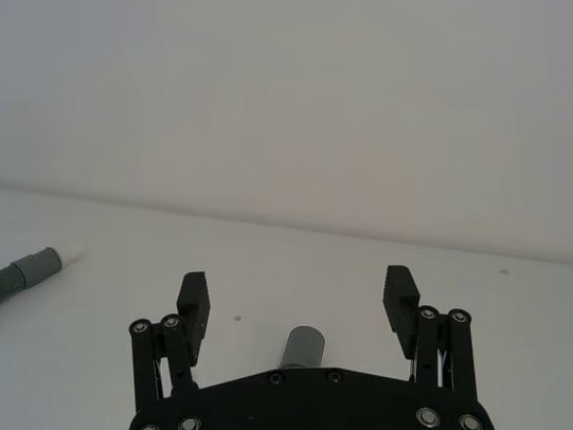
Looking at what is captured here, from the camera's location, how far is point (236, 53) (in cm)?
41.7

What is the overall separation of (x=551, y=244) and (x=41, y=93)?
60.3cm

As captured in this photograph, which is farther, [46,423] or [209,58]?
[209,58]

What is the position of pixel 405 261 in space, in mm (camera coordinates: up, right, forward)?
(-49, 125, 439)

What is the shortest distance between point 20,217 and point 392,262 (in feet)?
1.436

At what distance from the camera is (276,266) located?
0.423 m

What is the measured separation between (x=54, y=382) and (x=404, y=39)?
40.1 cm

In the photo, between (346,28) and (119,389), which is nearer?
(119,389)

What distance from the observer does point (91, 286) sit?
38.6 centimetres

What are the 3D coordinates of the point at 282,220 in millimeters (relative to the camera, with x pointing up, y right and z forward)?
(-7, -5, 501)

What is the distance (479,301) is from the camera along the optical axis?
1.282ft

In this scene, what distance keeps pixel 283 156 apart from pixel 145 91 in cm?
16.7

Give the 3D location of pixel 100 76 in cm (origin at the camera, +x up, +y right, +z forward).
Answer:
(15.3, -20.7, 46.1)

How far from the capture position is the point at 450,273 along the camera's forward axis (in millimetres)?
423

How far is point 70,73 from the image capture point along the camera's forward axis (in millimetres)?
466

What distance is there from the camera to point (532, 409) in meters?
0.295

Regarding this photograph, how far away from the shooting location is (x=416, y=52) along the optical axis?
38.2 centimetres

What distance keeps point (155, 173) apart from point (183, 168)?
41 mm

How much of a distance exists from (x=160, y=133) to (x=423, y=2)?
301mm

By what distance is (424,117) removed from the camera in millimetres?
407
